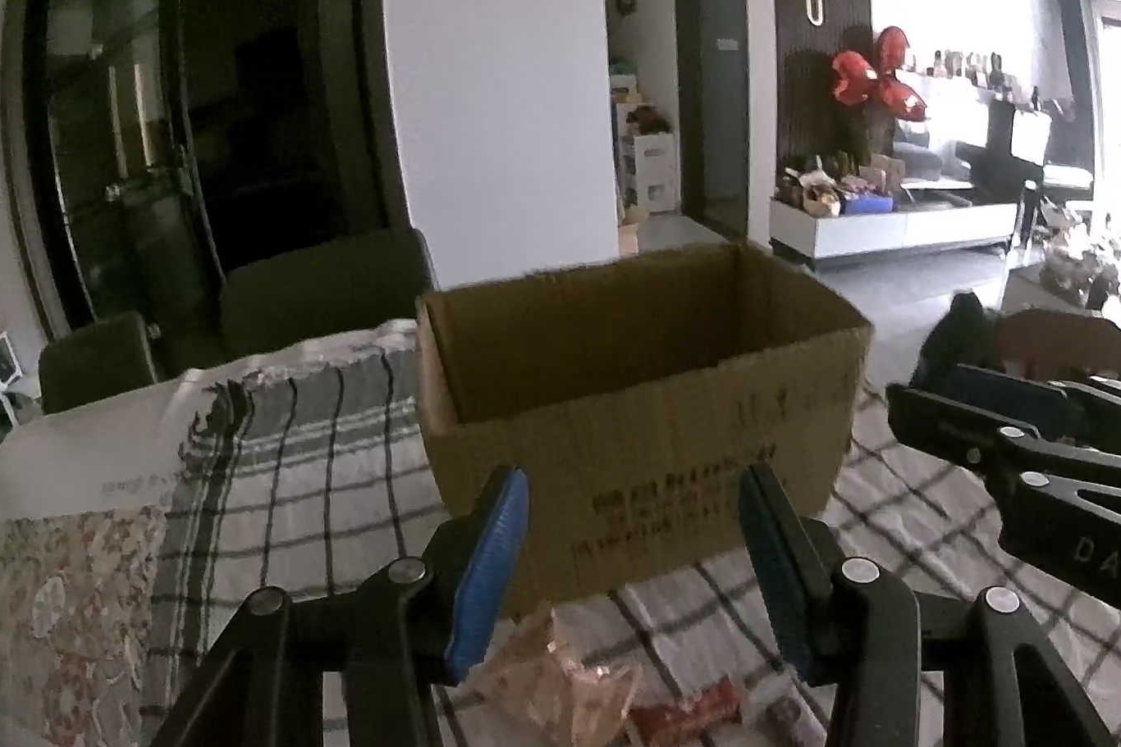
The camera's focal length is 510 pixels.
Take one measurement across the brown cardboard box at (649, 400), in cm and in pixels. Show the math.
Actual span ≈ 20.2 cm
Opposite edges: (624, 259), (680, 565)
Span in pixels = √((680 − 624)² + (565 − 259)²) = 311 px
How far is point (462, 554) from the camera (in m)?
0.082
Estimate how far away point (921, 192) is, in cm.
259.4
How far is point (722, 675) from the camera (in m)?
0.228
